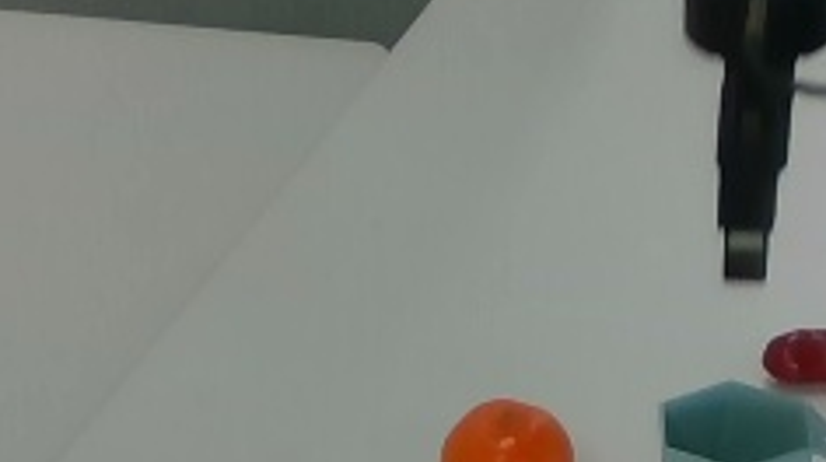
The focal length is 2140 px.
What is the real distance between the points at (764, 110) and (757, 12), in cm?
5.0
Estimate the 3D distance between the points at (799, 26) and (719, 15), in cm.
3.7
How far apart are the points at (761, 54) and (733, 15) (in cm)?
2.3
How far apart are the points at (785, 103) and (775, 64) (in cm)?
3.4
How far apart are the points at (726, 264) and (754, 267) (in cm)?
1.6
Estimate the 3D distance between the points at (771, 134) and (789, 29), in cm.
5.0
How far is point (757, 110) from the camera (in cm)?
100.8
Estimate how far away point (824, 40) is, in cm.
100.8
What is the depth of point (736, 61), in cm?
100.8
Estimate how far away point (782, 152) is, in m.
1.034
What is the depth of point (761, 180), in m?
1.007
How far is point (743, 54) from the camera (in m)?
1.004
